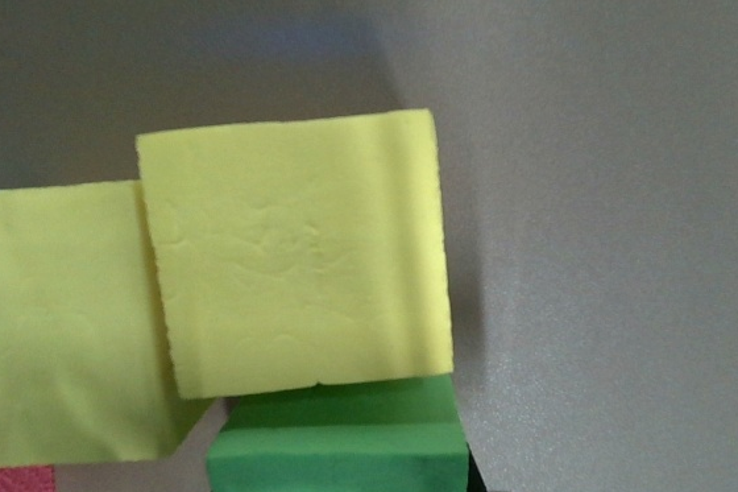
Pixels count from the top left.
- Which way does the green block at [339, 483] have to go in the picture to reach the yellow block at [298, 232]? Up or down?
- Up
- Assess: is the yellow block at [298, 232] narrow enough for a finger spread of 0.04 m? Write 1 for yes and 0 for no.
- 0
